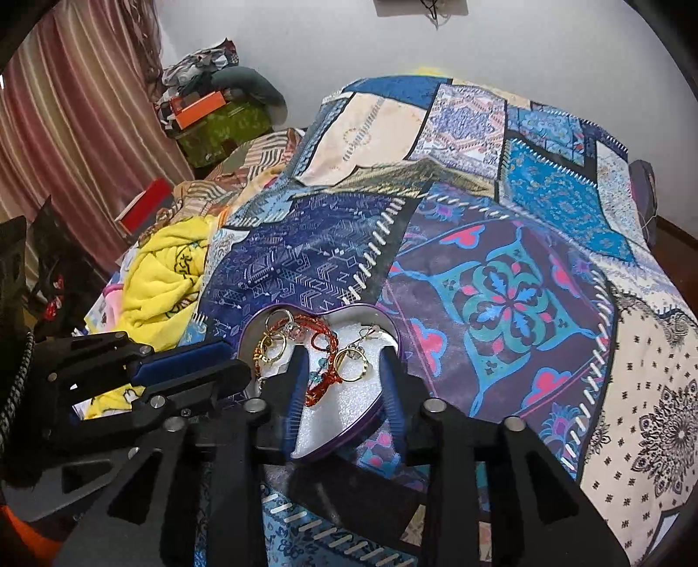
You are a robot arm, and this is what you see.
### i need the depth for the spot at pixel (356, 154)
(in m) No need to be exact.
~0.45 m.

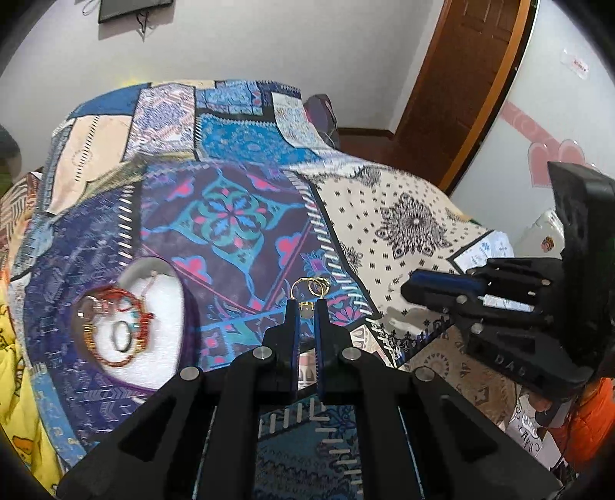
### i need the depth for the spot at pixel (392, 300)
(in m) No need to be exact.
~0.23 m.

